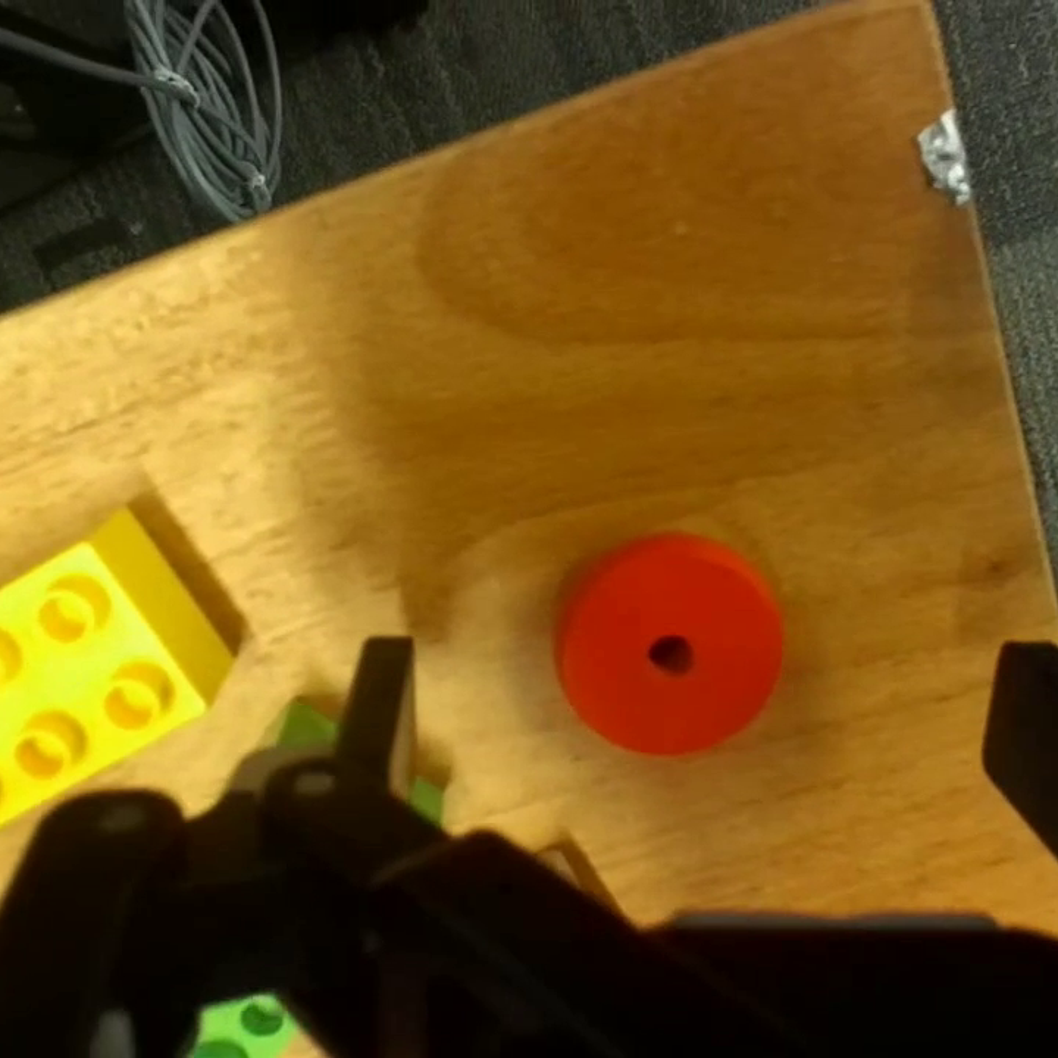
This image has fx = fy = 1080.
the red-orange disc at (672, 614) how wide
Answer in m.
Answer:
My estimate is 0.035 m.
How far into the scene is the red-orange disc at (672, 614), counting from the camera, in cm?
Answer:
Its depth is about 16.8 cm.
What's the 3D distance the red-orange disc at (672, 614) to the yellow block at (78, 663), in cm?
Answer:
About 9.0 cm, straight-line.
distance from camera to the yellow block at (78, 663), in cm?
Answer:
It's 15.9 cm away.
